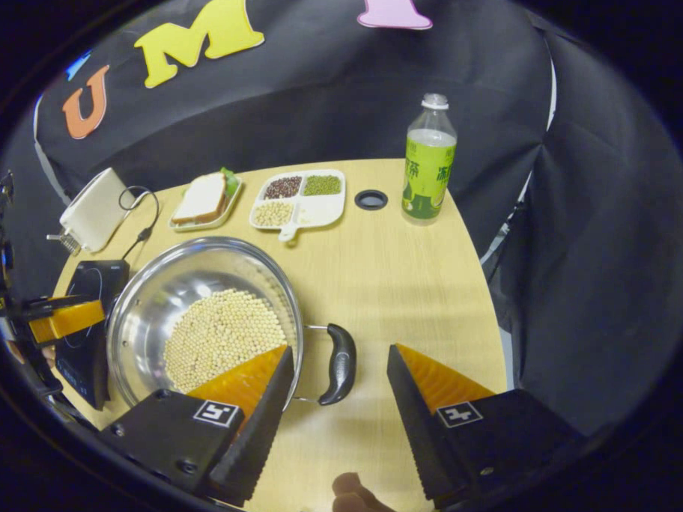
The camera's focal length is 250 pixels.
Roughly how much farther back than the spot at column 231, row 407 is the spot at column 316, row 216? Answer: 29.7 centimetres
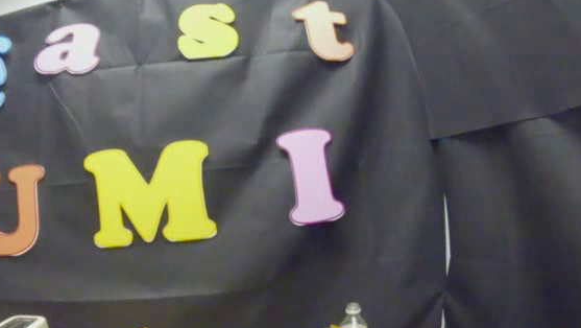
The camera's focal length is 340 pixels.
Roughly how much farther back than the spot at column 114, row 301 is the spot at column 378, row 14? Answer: 35.4 centimetres
